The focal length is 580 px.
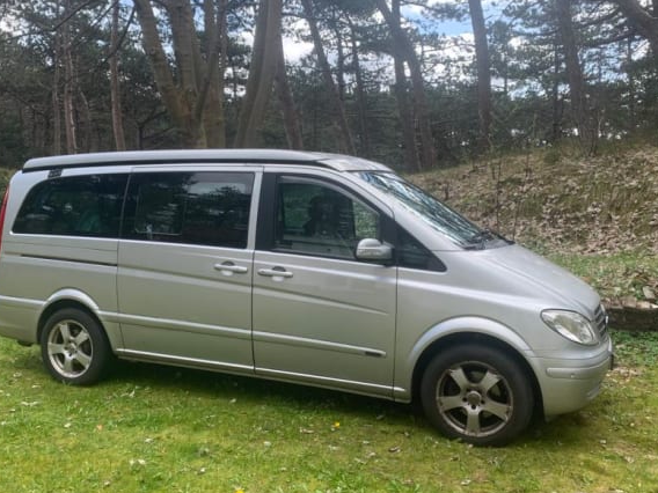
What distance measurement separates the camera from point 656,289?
651 centimetres

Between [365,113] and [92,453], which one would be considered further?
[365,113]

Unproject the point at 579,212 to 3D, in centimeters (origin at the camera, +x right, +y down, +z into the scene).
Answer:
(475, -65, 1132)

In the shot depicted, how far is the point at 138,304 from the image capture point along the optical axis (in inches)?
187

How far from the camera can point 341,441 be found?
393 cm

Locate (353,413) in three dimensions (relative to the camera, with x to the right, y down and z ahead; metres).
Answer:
(0.19, 1.27, 4.42)

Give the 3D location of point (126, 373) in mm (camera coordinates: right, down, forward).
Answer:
(-1908, 1198, 5341)

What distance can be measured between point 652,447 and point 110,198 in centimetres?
449

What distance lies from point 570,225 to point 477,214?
6.55ft

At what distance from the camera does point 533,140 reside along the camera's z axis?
14718 mm

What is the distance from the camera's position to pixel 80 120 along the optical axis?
33.0 metres

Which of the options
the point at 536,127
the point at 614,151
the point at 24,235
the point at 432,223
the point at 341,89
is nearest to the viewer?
the point at 432,223

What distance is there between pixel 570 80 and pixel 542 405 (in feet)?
43.4

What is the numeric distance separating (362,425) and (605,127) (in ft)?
55.9

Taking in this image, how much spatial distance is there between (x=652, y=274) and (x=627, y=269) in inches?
19.9

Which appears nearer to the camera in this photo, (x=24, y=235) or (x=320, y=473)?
(x=320, y=473)

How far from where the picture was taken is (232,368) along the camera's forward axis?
4.51 metres

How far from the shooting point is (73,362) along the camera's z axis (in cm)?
505

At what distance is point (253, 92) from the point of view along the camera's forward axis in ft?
32.7

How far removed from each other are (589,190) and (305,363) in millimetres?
9202

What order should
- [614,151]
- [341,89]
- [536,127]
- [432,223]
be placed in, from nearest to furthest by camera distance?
[432,223] < [614,151] < [536,127] < [341,89]

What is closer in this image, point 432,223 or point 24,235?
point 432,223

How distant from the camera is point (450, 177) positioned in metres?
15.3
